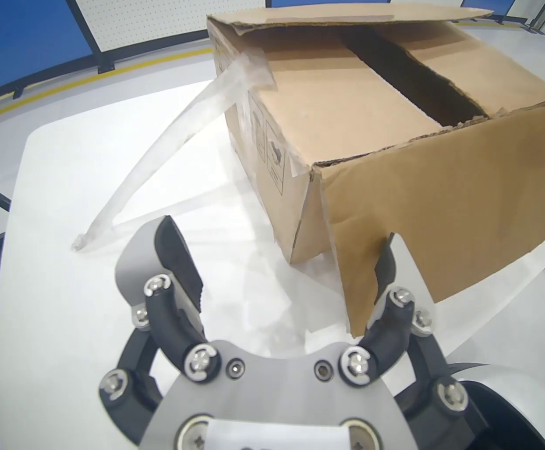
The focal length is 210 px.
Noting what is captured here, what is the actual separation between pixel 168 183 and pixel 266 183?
0.182 meters

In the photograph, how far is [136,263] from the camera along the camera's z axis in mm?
86

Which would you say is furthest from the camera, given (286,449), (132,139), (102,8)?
(102,8)

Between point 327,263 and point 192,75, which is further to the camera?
point 192,75

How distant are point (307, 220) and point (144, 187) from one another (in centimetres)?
26.9

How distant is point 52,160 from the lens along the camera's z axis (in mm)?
333

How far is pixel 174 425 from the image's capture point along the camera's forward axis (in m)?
0.053

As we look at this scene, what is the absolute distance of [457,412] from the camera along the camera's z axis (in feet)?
0.182

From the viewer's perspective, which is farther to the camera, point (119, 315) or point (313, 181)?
point (119, 315)

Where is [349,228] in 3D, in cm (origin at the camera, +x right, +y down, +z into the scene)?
(4.4, 0.2, 11.7)

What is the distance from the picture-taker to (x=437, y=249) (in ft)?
0.458

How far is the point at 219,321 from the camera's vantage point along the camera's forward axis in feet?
0.731

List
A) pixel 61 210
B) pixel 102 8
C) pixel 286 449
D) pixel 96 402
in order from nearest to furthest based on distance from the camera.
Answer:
pixel 286 449 < pixel 96 402 < pixel 61 210 < pixel 102 8

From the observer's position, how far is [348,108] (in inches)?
5.56

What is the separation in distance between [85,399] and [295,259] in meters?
0.250

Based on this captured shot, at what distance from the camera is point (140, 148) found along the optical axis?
1.131 ft

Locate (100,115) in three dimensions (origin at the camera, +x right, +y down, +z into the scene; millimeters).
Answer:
(-330, -211, 386)

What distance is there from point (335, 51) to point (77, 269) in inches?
14.78

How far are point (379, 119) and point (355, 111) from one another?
0.017 metres

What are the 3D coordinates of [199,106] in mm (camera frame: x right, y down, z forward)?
(-59, -96, 166)

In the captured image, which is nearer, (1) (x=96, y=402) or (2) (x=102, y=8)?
(1) (x=96, y=402)

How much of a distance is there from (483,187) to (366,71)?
131mm

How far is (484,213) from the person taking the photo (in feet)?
0.469
